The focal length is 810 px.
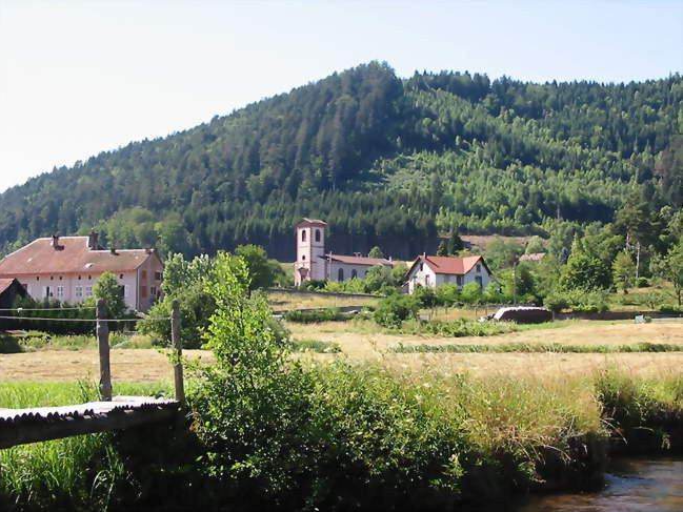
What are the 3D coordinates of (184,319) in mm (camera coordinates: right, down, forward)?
(-7343, 2958, 38120)

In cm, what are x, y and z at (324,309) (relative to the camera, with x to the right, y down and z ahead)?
(-147, 468, 7100)

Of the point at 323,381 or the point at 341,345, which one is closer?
the point at 323,381

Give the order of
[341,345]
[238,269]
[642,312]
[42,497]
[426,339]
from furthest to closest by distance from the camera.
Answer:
[642,312] → [426,339] → [341,345] → [238,269] → [42,497]

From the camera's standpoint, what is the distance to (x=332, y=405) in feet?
45.9

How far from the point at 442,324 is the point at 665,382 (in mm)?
34819

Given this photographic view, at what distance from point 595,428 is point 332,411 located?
6188 mm

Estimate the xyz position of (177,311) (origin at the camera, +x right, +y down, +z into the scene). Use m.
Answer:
(-2.87, 0.98, 14.22)

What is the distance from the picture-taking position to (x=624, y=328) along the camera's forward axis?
50.6 metres

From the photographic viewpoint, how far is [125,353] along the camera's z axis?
111ft

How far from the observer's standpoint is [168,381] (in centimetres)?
1839

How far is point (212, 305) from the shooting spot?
119ft

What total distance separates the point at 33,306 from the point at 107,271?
29697 millimetres

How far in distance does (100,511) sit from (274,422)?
2975mm

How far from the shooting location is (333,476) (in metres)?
13.5

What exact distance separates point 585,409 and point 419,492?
5112 mm

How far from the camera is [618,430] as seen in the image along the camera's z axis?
18.3 m

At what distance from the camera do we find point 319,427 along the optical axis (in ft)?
44.3

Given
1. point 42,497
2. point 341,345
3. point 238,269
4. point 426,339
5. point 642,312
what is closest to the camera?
point 42,497

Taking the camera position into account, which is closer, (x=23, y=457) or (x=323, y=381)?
(x=23, y=457)

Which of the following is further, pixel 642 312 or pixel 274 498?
pixel 642 312

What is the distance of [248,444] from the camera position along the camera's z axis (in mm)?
13194

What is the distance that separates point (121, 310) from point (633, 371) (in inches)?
1719
